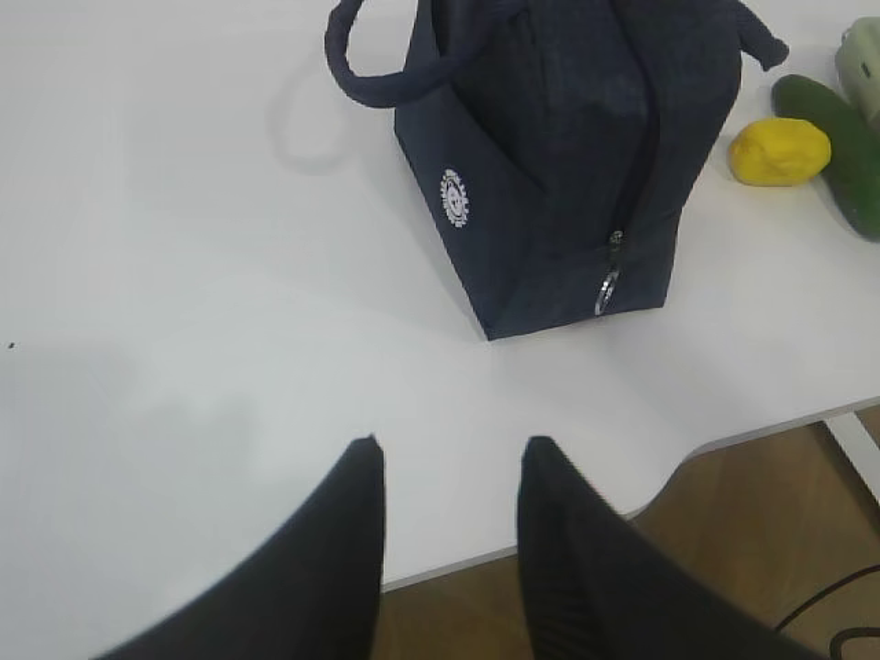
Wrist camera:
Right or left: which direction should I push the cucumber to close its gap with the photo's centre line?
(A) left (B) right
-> A
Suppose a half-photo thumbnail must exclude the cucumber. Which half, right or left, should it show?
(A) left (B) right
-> A
